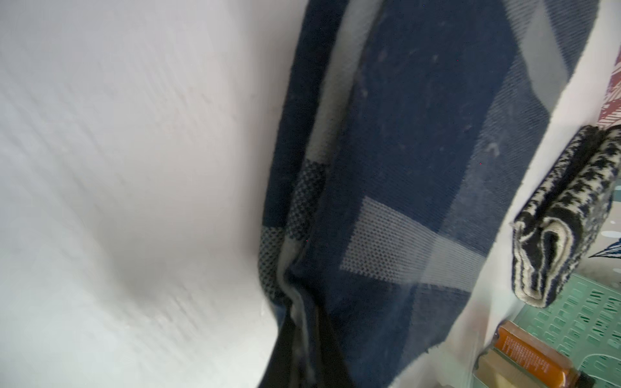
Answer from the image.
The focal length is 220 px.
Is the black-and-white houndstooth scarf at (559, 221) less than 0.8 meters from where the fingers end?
Yes.
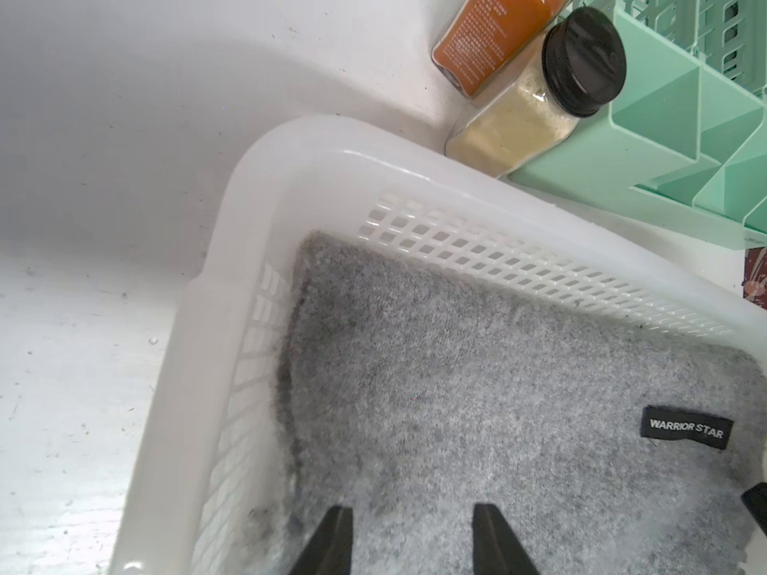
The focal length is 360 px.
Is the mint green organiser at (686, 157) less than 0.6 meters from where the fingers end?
Yes.
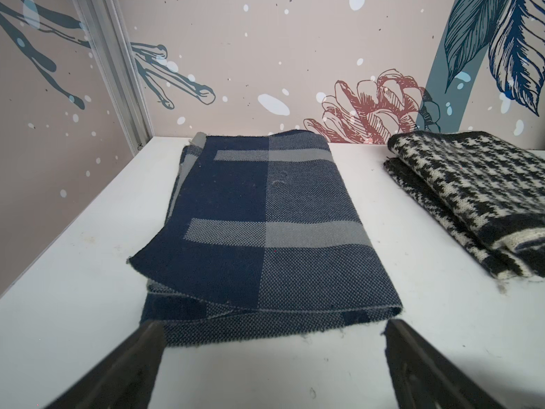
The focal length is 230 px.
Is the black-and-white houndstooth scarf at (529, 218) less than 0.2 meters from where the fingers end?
No.
